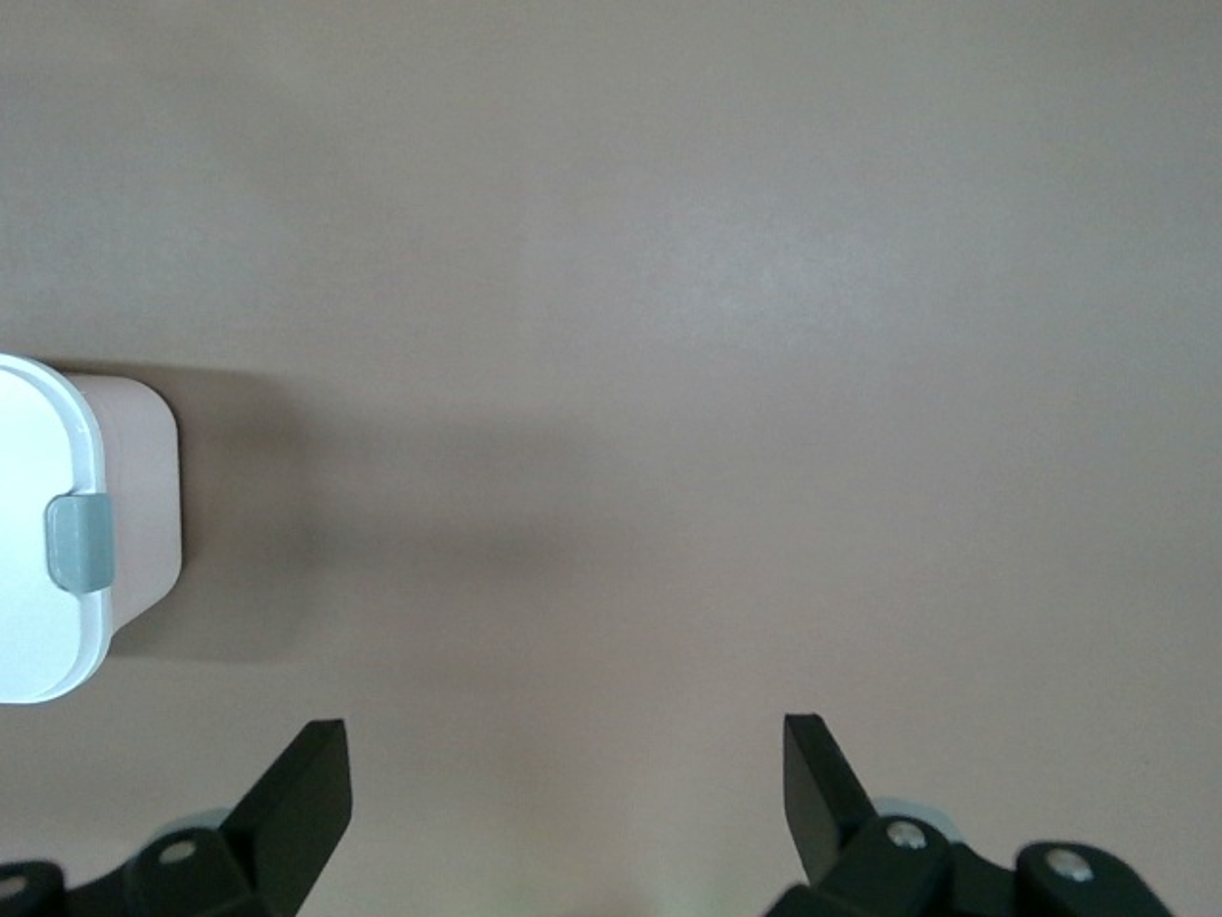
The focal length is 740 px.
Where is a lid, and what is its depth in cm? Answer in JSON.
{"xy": [58, 530], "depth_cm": 47.1}
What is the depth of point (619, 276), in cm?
59.3
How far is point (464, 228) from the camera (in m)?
0.588
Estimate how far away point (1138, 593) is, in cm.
62.9
